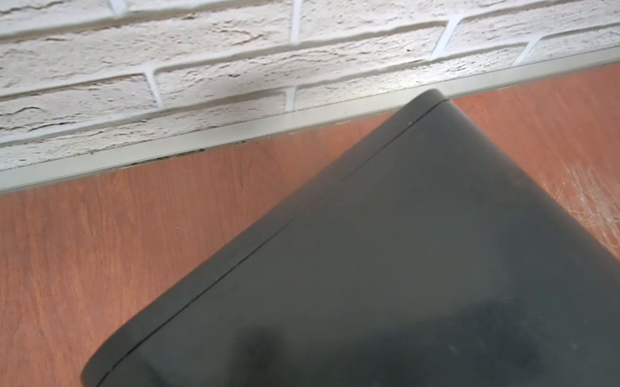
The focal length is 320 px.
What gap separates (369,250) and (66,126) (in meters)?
0.329

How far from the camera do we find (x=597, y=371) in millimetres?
108

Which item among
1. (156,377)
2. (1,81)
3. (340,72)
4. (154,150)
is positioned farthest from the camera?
(340,72)

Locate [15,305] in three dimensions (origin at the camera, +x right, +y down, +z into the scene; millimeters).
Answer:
(-255, 90, 250)

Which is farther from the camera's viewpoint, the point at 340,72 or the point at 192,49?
the point at 340,72

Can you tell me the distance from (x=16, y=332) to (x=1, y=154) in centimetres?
16.6

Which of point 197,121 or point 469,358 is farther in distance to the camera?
point 197,121

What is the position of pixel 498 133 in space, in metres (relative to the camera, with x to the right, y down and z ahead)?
(0.213, -0.061, 0.394)

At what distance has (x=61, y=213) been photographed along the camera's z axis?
0.945 feet

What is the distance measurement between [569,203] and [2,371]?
22.13 inches

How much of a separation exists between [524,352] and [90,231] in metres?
0.330

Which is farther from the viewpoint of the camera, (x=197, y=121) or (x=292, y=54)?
(x=197, y=121)

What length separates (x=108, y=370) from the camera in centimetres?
9.0

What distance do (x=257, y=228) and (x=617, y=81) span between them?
540 millimetres

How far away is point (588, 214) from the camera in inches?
14.42

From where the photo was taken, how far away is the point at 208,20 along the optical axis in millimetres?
276

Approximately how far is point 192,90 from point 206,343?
284mm

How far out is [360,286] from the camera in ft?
0.369

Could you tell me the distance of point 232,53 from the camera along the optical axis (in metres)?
0.309

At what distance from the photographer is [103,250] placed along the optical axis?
279mm

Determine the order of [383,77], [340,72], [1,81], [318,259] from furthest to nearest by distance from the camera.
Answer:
[383,77] → [340,72] → [1,81] → [318,259]

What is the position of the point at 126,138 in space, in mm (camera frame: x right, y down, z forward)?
(-200, -54, 345)

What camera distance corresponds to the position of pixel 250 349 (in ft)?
0.318
